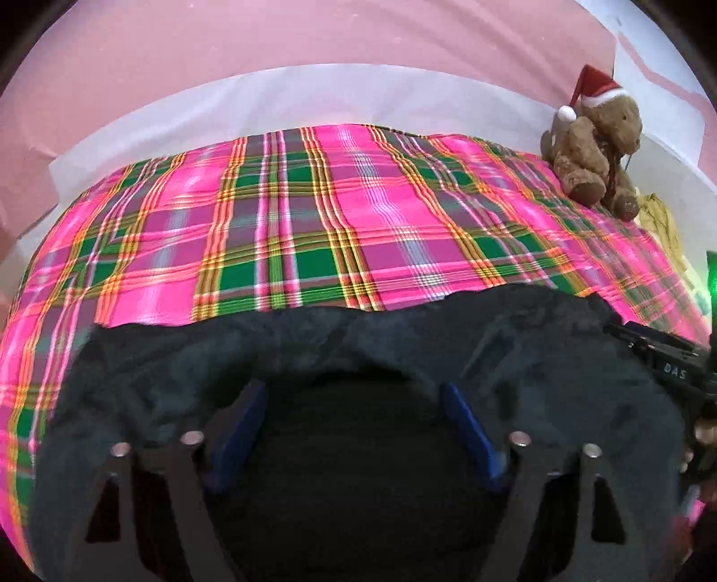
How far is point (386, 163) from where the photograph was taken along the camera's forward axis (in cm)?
39.9

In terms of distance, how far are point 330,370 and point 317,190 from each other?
0.28 metres

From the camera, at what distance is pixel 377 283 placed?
24.4 centimetres

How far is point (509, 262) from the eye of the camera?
0.28 metres

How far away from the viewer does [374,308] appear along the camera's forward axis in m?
0.23

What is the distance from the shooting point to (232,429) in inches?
2.90

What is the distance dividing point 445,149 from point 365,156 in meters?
0.21

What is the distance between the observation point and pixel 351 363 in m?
0.13

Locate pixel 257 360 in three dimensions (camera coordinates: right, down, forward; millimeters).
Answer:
(-47, 25, 126)

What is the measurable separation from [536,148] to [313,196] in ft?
2.41

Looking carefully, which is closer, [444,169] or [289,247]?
[289,247]

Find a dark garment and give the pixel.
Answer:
(403, 358)

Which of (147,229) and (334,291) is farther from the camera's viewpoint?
(147,229)

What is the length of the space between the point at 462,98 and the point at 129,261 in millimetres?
720

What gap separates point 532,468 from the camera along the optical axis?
2.07 inches

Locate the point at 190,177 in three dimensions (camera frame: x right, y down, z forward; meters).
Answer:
(-0.260, -0.206, 0.345)

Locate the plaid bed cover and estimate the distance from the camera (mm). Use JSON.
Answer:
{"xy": [313, 215], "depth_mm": 302}

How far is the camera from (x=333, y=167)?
0.38 metres

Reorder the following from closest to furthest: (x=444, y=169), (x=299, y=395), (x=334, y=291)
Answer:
(x=299, y=395)
(x=334, y=291)
(x=444, y=169)
